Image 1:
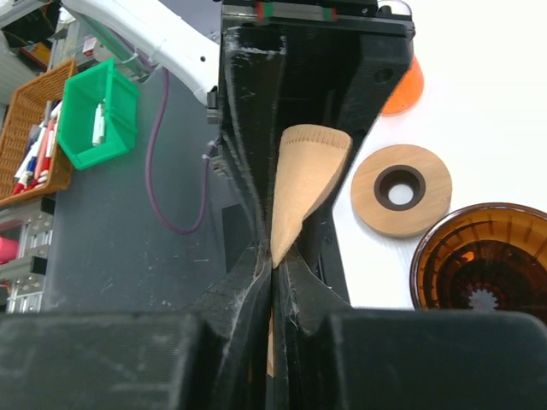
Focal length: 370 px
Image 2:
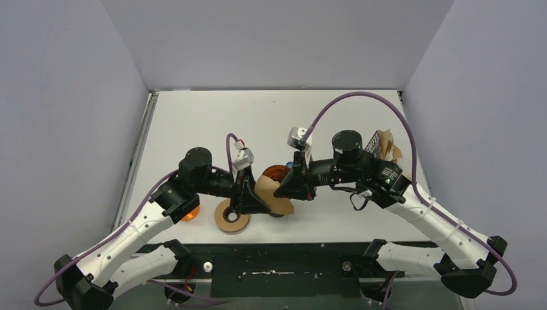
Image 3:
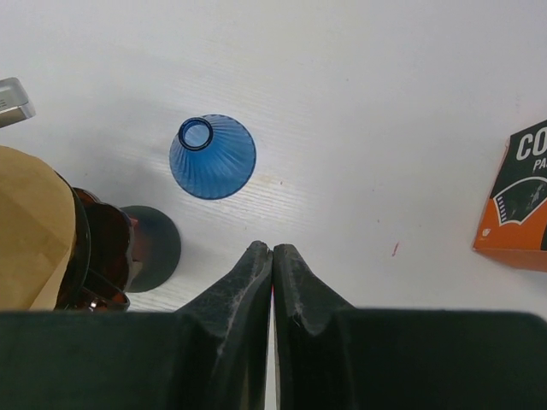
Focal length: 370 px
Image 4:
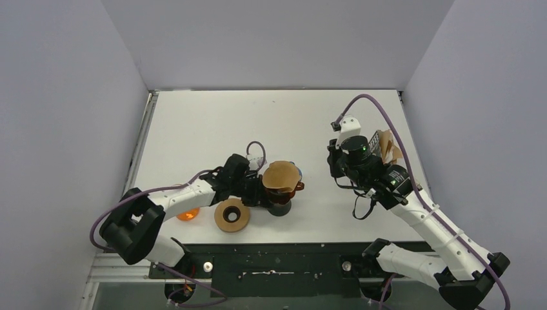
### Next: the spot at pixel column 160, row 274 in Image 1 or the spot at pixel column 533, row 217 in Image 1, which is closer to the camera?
The spot at pixel column 533, row 217 in Image 1.

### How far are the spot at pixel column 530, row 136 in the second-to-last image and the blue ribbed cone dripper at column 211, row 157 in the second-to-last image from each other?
31.5 centimetres.

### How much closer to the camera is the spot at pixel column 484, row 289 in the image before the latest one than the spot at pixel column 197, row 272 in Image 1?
17.1 centimetres.

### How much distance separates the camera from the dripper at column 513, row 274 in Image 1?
26.2 centimetres.

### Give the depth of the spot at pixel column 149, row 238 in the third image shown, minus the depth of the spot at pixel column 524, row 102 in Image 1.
-8.3 centimetres.

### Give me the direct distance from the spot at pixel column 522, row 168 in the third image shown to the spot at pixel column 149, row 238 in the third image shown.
37.3 centimetres.

